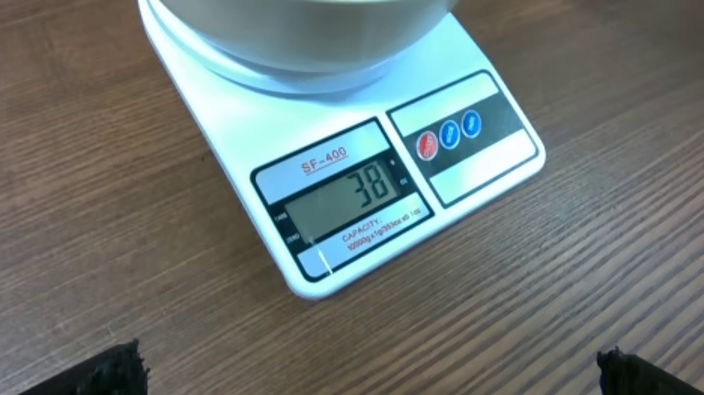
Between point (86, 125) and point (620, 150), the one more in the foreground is point (86, 125).
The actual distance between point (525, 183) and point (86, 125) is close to 223 millimeters.
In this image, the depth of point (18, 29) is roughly 250 millimeters.
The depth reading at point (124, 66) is 252 millimeters.
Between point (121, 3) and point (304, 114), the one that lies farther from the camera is point (121, 3).
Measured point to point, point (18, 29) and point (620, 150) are 333 millimeters apart.
